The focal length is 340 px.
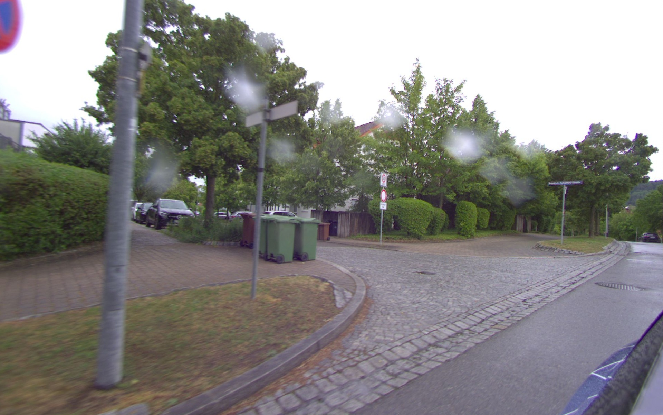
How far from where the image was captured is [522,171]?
25120 mm

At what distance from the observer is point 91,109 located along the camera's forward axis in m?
12.3

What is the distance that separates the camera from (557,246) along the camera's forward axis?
14.2 metres

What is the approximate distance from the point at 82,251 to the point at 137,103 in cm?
715

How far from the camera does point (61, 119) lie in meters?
23.4

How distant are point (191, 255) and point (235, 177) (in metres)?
2.76

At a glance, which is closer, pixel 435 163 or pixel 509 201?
pixel 435 163

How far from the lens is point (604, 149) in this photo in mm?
20256

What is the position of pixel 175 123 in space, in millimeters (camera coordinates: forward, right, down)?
(11300, -5006, -2534)

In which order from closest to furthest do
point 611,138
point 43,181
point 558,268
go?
1. point 43,181
2. point 558,268
3. point 611,138

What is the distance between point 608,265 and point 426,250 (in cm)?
577

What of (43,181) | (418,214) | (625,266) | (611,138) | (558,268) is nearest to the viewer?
(43,181)

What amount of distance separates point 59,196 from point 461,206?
18.8m

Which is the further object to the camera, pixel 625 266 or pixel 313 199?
pixel 313 199

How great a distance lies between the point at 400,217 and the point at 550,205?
21.7 meters

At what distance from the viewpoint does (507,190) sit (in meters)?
22.0

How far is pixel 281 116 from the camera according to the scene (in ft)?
13.8

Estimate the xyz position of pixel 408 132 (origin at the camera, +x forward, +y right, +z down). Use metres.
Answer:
(22.29, 5.28, -4.42)

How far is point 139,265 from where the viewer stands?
6.88 m

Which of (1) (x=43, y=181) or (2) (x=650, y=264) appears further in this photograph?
(2) (x=650, y=264)

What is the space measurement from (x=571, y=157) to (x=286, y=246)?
21.0m

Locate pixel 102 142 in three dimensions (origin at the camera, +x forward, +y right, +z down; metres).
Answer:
(25.26, -16.59, -4.31)

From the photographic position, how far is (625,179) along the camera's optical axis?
18.7m
